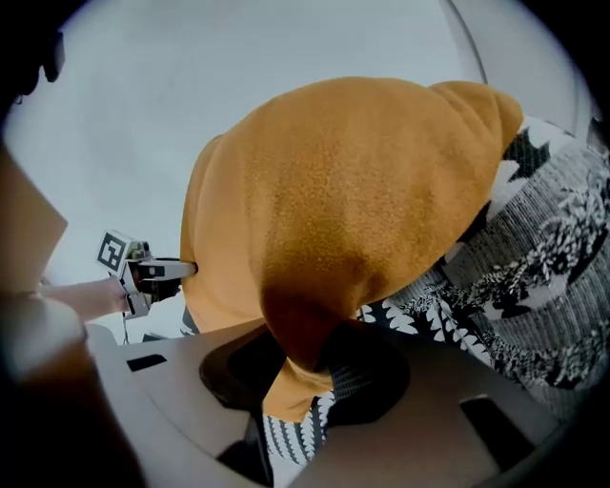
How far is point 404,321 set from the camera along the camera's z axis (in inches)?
6.80

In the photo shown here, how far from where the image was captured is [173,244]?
401 mm

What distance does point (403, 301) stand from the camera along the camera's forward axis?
18.4 centimetres

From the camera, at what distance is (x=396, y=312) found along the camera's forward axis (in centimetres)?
18.8

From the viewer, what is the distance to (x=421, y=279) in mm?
169

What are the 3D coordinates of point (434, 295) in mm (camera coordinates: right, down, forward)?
(169, 70, 148)

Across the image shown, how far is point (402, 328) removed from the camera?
0.561 feet

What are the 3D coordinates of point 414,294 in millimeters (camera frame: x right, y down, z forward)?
(156, 75, 174)

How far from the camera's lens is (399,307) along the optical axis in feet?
0.61

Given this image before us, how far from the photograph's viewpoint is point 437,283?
0.483 feet

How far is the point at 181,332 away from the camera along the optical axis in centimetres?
78.7
